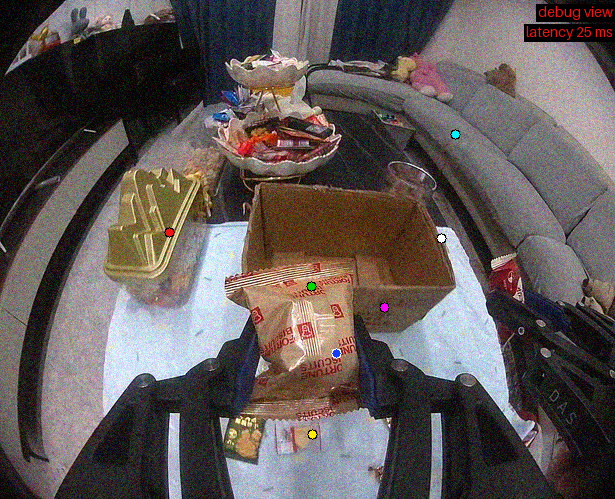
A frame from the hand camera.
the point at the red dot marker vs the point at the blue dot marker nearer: the point at the blue dot marker
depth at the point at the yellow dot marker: 9.8 inches
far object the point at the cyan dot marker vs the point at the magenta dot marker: the point at the cyan dot marker
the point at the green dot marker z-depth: 4.1 inches
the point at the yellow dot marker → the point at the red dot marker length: 13.4 inches
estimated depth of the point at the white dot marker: 10.4 inches
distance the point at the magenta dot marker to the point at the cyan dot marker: 52.0 inches
